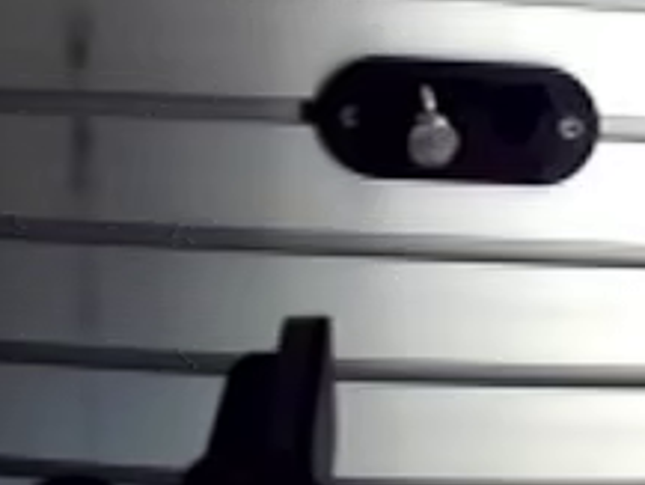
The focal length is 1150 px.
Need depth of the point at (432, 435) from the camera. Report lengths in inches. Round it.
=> 18in.
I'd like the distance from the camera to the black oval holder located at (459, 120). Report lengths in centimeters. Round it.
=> 42cm.
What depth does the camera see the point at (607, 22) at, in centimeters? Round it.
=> 42cm.
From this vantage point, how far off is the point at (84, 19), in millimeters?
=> 421mm.
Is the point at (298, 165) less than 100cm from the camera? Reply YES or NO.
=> YES.
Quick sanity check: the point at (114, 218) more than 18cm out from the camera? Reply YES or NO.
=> YES.
